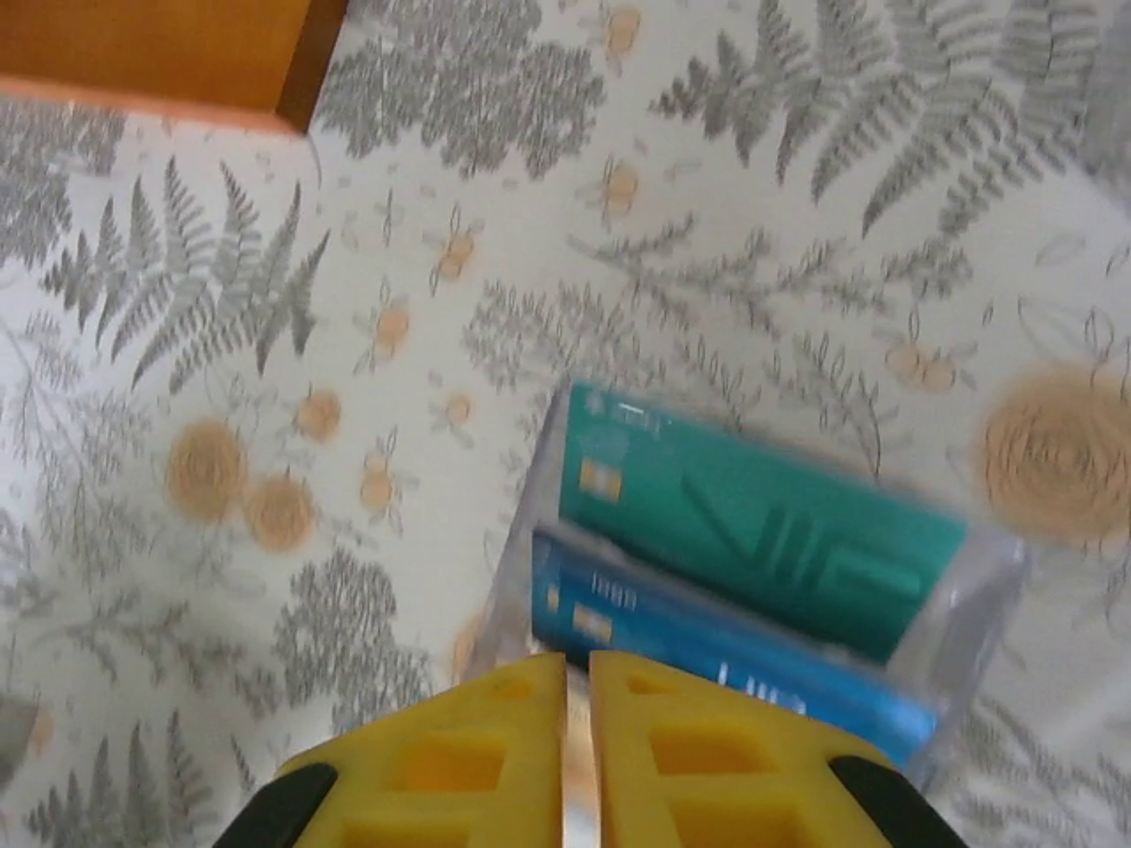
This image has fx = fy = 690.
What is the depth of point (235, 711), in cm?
25.3
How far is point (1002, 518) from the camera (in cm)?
18.4
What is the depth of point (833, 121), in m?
0.212
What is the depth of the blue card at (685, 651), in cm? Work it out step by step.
Actual span ≈ 9.4 cm
Edges: (533, 586), (919, 752)
Span in the image = √((919 − 533)² + (752 − 586)²) = 420 px
Distance from the camera = focal length × actual span / span in the image = 690 × 9.4 / 420 = 15.4 cm
